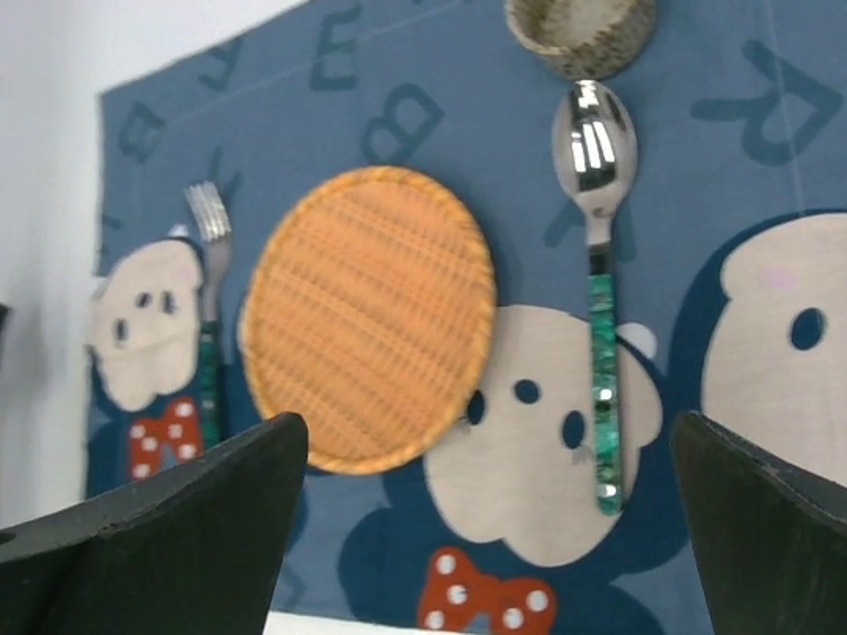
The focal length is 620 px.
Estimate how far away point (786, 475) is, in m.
0.11
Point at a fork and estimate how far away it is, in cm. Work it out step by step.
Position in the image: (205, 200)
Edge pixels: (206, 182), (219, 396)
Span in pixels = sqrt((219 - 206)^2 + (396 - 182)^2) = 214 px
True span ≈ 16.2 cm
Distance = focal length * true span / span in pixels = 620 * 16.2 / 214 = 46.9 cm
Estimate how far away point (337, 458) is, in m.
0.35
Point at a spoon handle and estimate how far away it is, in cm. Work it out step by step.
Position in the image: (602, 278)
Edge pixels: (600, 244), (610, 514)
Span in pixels = sqrt((610 - 600)^2 + (514 - 244)^2) = 270 px
True span ≈ 13.1 cm
Distance = focal length * true span / span in pixels = 620 * 13.1 / 270 = 30.1 cm
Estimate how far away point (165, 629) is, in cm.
8.7
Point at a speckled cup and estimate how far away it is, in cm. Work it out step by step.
Position in the image: (582, 14)
Edge pixels: (508, 20), (654, 20)
Span in pixels = 654 - 508 = 146 px
True span ≈ 7.3 cm
Distance = focal length * true span / span in pixels = 620 * 7.3 / 146 = 31.0 cm
